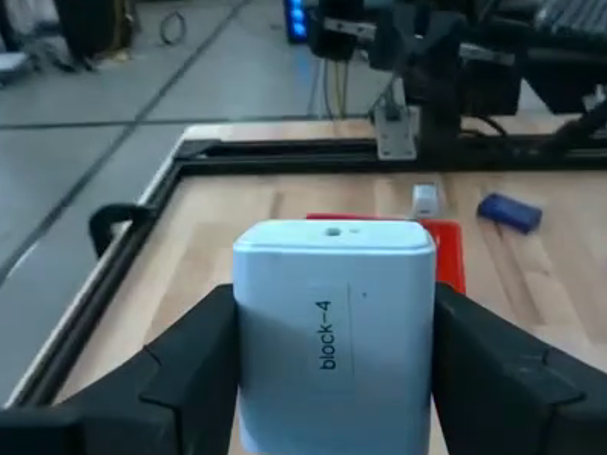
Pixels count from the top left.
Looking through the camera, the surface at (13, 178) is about two hundred forty-eight centimetres away.
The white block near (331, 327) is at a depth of nine centimetres.
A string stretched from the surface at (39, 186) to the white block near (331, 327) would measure two hundred sixty-eight centimetres.
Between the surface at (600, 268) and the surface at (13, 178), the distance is two hundred sixty-eight centimetres.
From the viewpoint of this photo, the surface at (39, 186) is two hundred forty-one centimetres away.
